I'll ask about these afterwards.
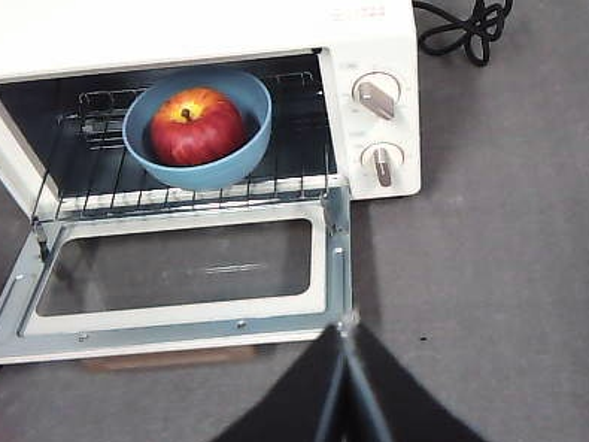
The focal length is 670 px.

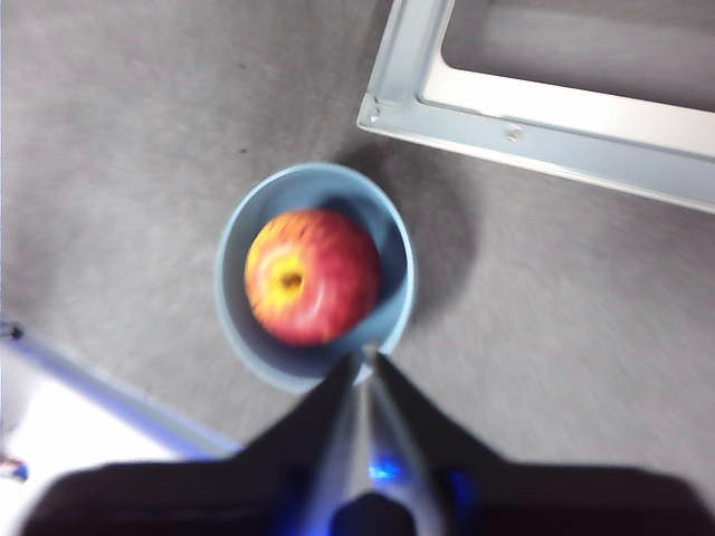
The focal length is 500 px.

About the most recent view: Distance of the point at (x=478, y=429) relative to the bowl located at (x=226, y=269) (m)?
0.172
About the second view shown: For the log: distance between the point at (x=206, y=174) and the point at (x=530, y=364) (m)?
0.255
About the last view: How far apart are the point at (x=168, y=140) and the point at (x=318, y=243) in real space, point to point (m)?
0.195
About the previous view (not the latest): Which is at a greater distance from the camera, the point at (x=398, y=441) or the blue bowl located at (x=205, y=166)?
blue bowl located at (x=205, y=166)
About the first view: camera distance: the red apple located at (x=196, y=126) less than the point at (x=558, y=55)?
Yes
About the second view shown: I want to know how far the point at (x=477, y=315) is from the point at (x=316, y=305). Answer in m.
0.096
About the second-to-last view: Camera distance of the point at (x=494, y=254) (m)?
0.585
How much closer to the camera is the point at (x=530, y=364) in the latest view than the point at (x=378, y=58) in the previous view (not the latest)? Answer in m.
0.209
